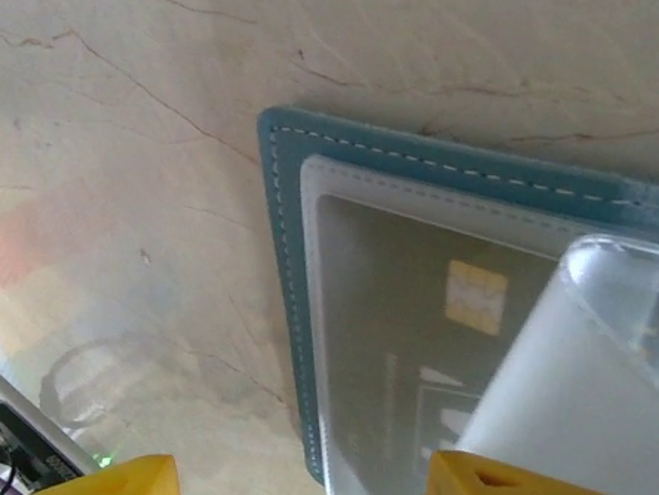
**Question:** Would pulling the pale pocket leaf @ (595, 382) to the right bring it closer to the centre of the photo? Format: JSON
**Answer:** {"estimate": "no"}

**Question:** The dark grey credit card @ (447, 338) gets reached by a sideways scan starting at the image centre if the scan goes which way, right or left? Format: JSON
**Answer:** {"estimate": "right"}

**Question:** With pixel x growing to the right, is the x of the pale pocket leaf @ (595, 382) minus the x of the dark grey credit card @ (447, 338) positive or negative? Format: JSON
**Answer:** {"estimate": "positive"}

